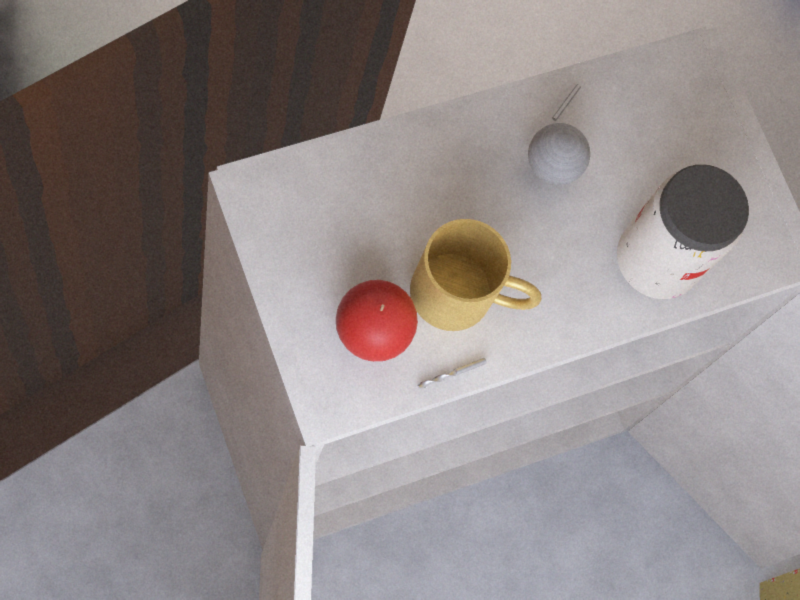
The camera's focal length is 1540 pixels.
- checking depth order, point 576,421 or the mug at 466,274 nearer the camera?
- the mug at 466,274
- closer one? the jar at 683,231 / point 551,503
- the jar at 683,231
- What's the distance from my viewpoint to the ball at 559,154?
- 1.38 metres
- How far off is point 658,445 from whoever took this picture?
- 2.00 metres
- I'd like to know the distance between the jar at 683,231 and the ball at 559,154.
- 0.16 metres
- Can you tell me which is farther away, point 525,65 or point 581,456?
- point 525,65
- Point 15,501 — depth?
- 1.92 metres
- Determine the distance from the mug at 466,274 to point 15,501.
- 0.80 metres
